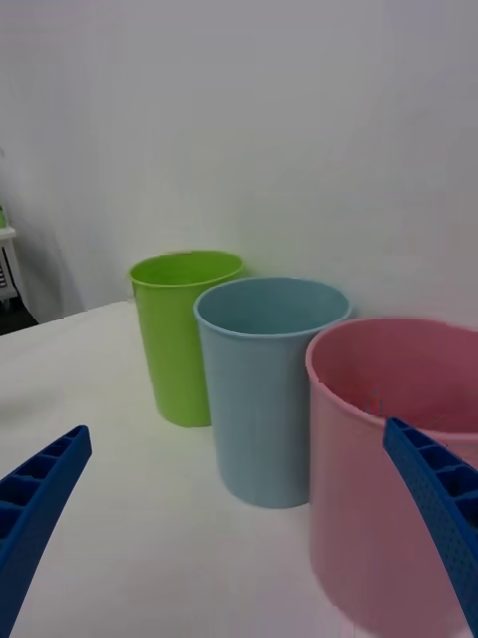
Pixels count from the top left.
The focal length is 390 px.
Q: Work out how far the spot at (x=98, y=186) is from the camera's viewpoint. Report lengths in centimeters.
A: 102.2 centimeters
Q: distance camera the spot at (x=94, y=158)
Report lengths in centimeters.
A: 97.6 centimeters
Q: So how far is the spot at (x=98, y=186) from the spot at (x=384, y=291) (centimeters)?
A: 86.1 centimeters
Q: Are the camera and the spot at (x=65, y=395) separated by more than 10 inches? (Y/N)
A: Y
